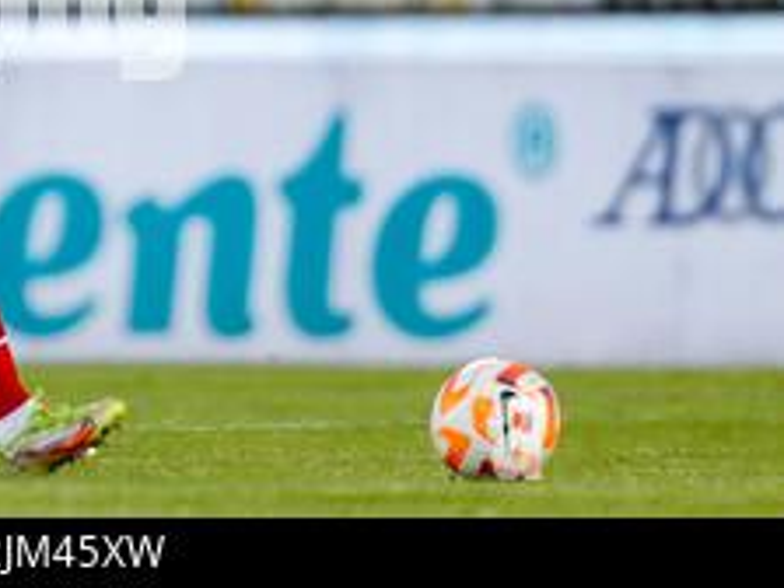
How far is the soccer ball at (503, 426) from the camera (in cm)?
932.8
